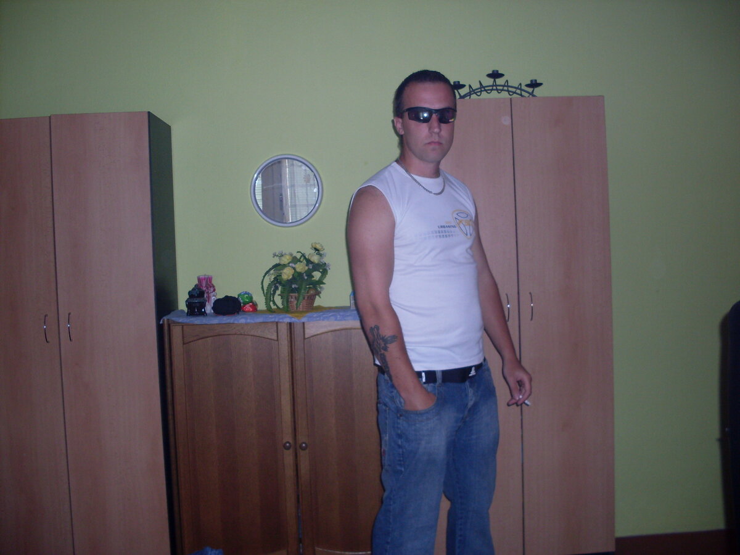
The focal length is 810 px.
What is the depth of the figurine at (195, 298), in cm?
334.7
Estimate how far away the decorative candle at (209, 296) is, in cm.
352.6
